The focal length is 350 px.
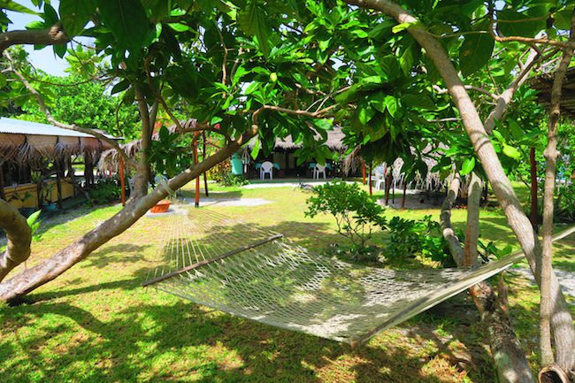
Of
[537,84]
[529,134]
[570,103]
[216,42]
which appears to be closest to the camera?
[529,134]

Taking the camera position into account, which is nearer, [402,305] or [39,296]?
[402,305]

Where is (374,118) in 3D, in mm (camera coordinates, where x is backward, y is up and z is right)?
(-1096, 229, 271)

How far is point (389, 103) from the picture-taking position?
3.29 ft

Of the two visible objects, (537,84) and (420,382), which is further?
(537,84)

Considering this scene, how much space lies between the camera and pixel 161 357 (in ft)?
7.73

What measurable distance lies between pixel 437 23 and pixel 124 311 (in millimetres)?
3158

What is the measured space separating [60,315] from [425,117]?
3229mm

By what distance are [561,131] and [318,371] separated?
7.01 metres

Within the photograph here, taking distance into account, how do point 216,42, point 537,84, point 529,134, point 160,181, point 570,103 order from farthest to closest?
point 570,103 > point 537,84 > point 160,181 > point 216,42 > point 529,134

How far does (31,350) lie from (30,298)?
101 cm

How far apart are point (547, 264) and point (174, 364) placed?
2289 millimetres

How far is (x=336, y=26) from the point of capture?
5.34 ft

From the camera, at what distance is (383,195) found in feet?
33.5

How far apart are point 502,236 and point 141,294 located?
5.19 m

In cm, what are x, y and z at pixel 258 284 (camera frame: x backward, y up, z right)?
(-282, -74, -23)

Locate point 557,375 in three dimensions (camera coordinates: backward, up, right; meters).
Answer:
(-0.59, -0.31, 0.46)

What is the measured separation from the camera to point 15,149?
5953mm

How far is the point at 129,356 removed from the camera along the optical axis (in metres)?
2.38

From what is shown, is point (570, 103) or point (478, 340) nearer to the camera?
point (478, 340)

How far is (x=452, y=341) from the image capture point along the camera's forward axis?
2570 mm

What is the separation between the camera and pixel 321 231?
19.9 feet

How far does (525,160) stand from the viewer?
6.92 m
